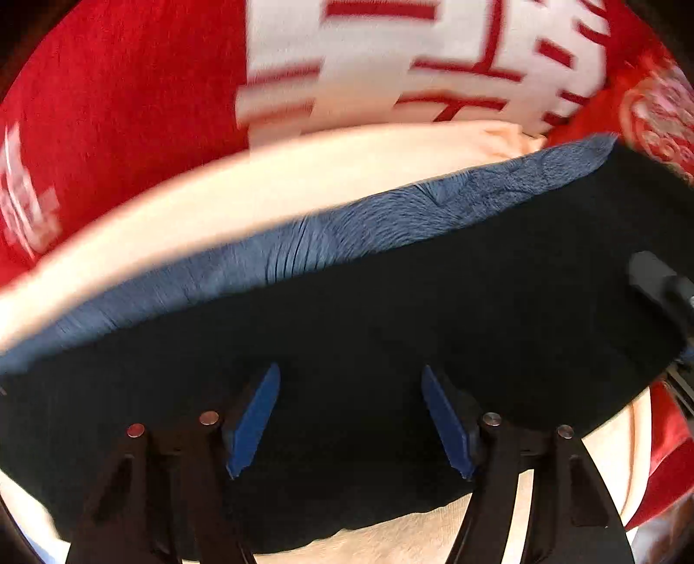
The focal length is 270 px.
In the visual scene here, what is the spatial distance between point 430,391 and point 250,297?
0.098m

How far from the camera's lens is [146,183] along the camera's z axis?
0.157 m

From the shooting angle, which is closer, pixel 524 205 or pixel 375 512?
pixel 375 512

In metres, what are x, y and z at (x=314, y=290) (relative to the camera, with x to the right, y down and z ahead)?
(-0.018, -0.003, 0.133)

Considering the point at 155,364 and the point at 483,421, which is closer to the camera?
the point at 483,421

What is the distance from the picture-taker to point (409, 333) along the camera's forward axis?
0.412 feet

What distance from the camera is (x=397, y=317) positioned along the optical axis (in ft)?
0.422

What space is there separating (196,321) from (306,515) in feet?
0.375

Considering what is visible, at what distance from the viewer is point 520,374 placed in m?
0.116

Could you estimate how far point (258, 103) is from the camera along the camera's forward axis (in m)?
0.136

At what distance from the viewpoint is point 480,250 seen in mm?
143

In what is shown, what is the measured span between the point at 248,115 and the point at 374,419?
199 mm

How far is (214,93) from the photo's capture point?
4.56 inches

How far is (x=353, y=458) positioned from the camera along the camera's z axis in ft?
0.342

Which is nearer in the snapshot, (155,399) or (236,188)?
(155,399)

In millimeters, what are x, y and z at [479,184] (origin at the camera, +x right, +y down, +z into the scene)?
(88, -76, 156)

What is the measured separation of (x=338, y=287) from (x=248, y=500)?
11.9 centimetres

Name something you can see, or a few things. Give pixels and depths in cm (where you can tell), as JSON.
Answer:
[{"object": "cream blanket", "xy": [217, 204], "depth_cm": 16.1}, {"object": "blue patterned band", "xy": [347, 234]}, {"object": "folded black pants", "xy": [391, 330], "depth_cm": 12.6}]
